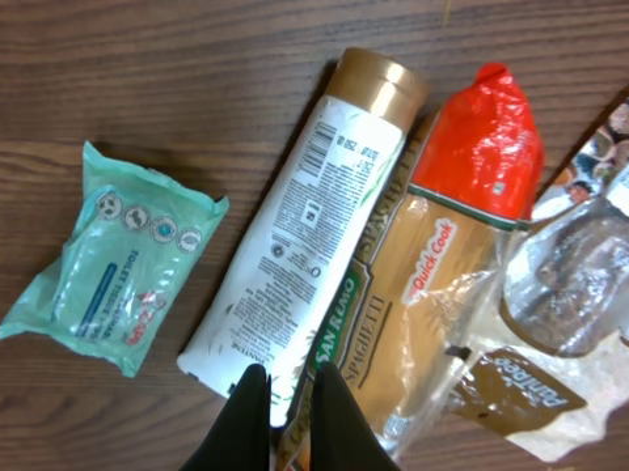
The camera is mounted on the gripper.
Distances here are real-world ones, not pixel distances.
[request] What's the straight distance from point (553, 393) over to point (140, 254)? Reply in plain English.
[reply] Somewhere around 26.7 cm.
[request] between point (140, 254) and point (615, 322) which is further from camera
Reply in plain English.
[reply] Point (615, 322), I'd say.
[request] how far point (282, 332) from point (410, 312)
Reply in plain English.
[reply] About 6.9 cm.
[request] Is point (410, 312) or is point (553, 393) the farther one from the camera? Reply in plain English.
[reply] Point (553, 393) sits farther back.
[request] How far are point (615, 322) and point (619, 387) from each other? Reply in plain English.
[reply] They're about 4.6 cm apart.
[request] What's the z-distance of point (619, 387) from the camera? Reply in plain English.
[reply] Its depth is about 28.3 cm.
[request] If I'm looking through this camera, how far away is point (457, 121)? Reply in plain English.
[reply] It's 20.4 cm away.
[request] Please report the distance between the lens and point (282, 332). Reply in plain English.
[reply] 23.4 cm or so.
